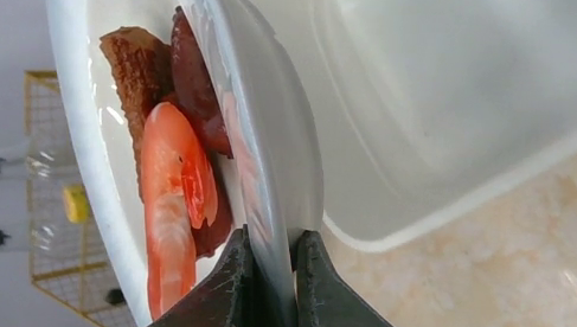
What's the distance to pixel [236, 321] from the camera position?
~0.085 metres.
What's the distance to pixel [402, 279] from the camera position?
~0.439 metres.
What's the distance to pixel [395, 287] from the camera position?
~0.448 metres.
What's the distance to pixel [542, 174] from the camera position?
~0.328 metres.
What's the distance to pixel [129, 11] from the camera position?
~0.199 metres.
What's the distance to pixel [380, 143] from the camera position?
~0.429 metres.
